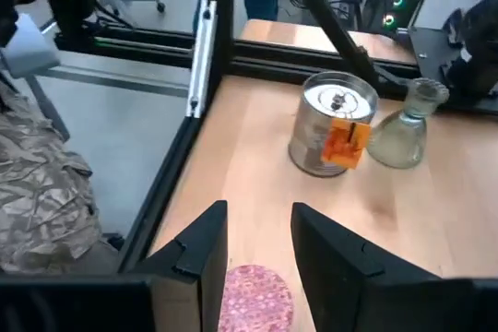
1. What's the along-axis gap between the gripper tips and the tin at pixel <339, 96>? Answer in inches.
Roughly 8.2 inches
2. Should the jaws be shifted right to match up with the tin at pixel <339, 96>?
Yes
